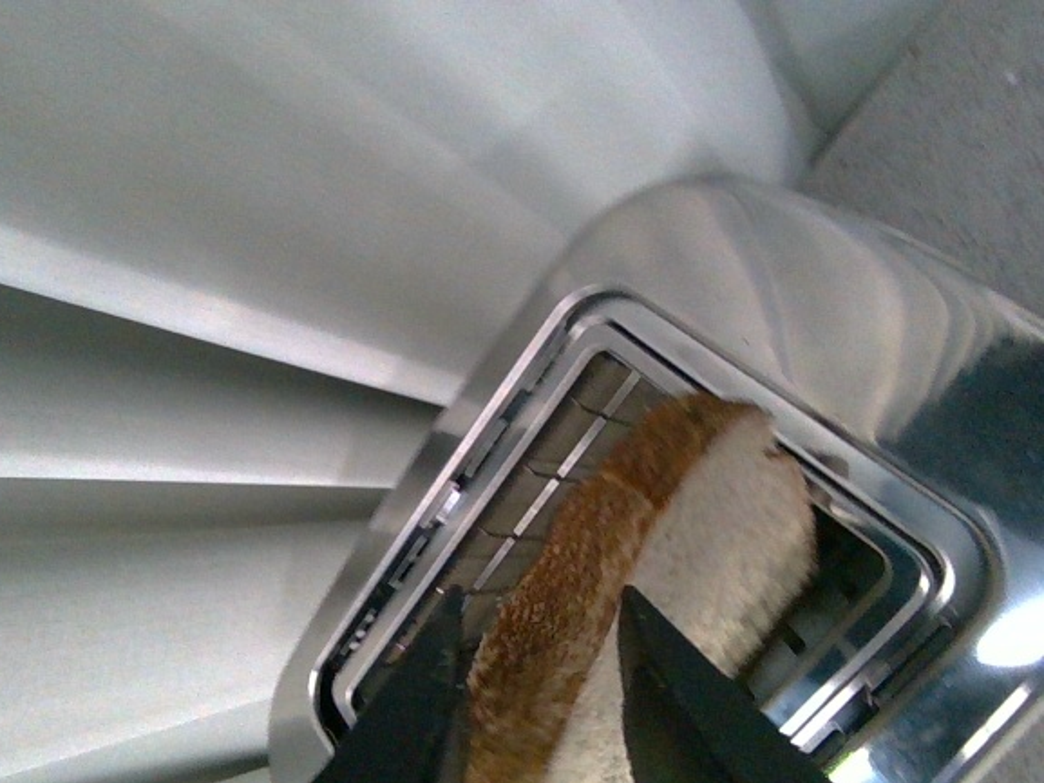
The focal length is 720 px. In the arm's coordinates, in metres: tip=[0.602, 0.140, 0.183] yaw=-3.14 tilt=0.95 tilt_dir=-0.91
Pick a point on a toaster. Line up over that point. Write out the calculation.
Toaster: pixel (900, 362)
Where the gripper would land: (719, 593)
Gap right in the image: about 0.035 m
Gap up in the image: about 0.050 m
Image right, in the arm's axes = (cos(yaw), sin(yaw)) = (cos(-3.14), sin(-3.14)) = (-1.000, -0.002)
Image up, in the arm's axes = (-sin(yaw), cos(yaw)) = (0.002, -1.000)
Move = gap right * image right + gap up * image up = 0.035 * (-1.000, -0.002) + 0.050 * (0.002, -1.000) = (-0.035, -0.050) m
New position = tip + move = (0.602, 0.140) + (-0.035, -0.050) = (0.567, 0.090) m
Length of the move = sqrt((-0.035)^2 + (-0.050)^2) = 0.061 m
Lined up before moving (within 0.02 m)? 0.061 >= 0.02, so no
